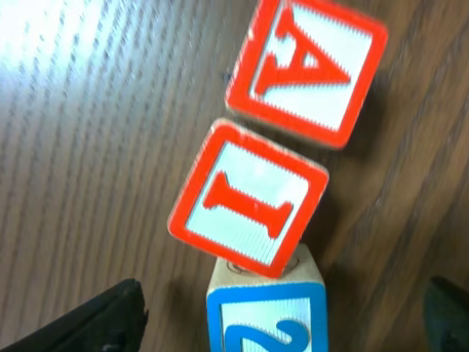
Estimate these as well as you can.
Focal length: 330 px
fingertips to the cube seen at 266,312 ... 0.6 inches
